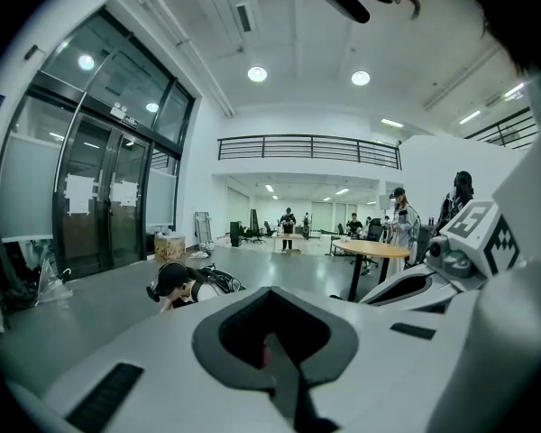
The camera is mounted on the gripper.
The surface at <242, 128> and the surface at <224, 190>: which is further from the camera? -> the surface at <224, 190>
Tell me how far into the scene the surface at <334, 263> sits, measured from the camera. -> approx. 3.08 m
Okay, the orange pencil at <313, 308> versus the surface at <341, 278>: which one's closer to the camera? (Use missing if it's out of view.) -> missing
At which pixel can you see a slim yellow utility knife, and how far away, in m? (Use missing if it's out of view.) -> missing
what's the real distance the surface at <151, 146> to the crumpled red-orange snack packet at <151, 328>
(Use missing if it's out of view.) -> missing
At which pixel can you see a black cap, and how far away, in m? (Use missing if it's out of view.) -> <175, 282>, 0.63 m
